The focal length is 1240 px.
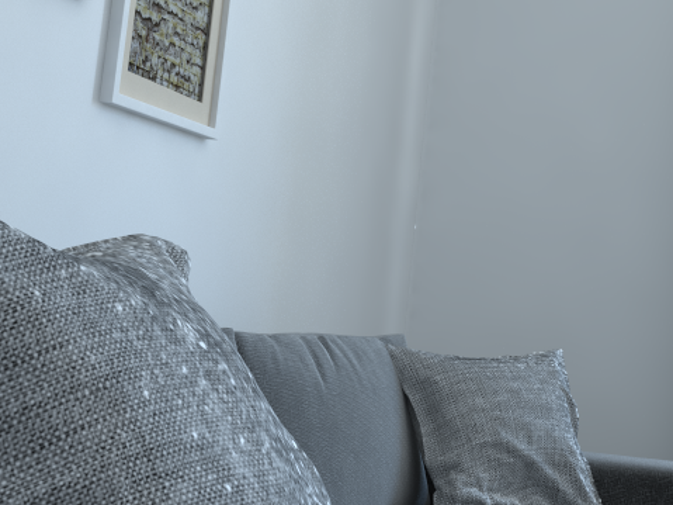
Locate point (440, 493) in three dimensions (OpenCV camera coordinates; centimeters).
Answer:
(20, 46, 239)

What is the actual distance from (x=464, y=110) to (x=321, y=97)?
3.45 feet

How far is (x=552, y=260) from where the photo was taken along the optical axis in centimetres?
394

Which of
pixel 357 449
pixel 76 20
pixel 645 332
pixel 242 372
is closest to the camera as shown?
pixel 242 372

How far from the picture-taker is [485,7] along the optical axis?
4.07 meters

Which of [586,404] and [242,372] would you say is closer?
[242,372]

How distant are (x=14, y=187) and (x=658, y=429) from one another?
8.16ft

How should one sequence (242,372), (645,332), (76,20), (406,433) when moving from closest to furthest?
(242,372)
(76,20)
(406,433)
(645,332)

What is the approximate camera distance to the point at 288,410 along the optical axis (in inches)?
76.0

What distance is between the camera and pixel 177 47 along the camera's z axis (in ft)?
7.72

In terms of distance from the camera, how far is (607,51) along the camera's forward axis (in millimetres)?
3924

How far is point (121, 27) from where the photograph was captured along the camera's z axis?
210cm

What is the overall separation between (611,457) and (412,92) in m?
1.61

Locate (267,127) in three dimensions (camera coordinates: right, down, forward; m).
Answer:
(-0.15, -0.28, 2.81)

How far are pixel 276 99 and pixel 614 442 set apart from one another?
5.59 feet

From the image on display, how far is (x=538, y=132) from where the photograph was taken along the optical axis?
3.98m

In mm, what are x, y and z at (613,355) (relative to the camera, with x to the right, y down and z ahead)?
(871, 325, 3861)

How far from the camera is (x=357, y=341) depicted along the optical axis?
239 centimetres

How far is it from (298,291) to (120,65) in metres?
1.10

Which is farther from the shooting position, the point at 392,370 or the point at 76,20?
the point at 392,370

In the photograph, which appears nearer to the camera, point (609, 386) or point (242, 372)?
point (242, 372)

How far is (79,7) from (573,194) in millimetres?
2250

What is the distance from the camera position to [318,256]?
3209 millimetres
